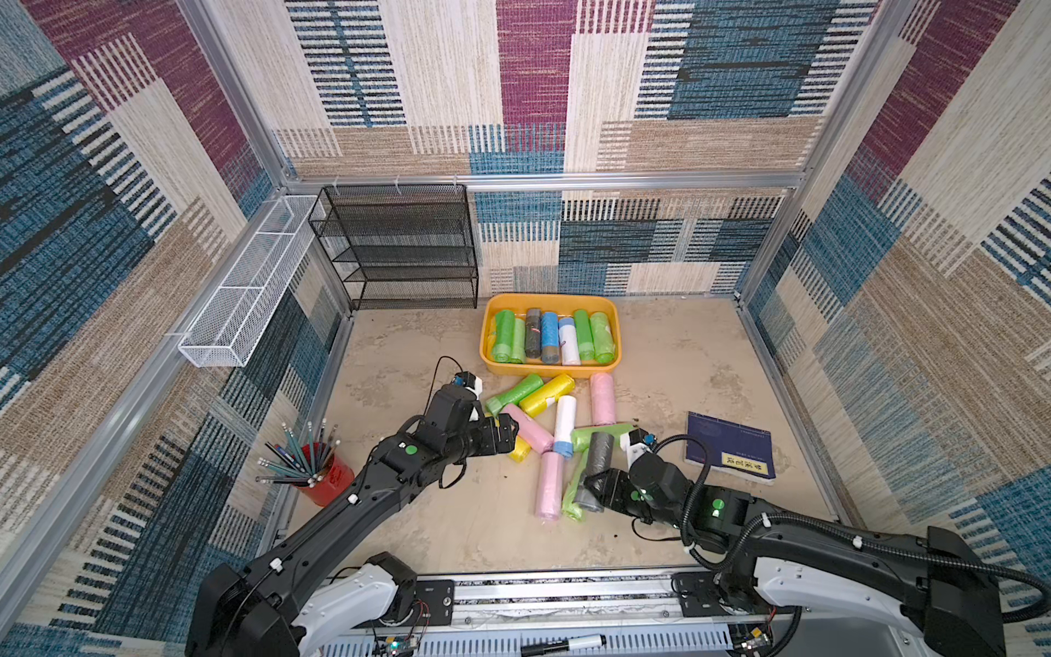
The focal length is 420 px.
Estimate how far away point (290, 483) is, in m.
0.77
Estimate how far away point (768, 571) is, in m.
0.63
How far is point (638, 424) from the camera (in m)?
0.98
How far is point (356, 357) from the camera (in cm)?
111.5
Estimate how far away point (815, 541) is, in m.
0.51
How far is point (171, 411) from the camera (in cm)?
65.7
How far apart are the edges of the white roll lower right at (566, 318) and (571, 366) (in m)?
0.14
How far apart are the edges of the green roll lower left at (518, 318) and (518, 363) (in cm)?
13.3
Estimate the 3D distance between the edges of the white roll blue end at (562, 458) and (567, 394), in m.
0.15
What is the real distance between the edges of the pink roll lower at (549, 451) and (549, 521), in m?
0.14
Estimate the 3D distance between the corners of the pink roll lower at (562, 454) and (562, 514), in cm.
12.0
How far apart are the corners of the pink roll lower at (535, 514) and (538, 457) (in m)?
0.12
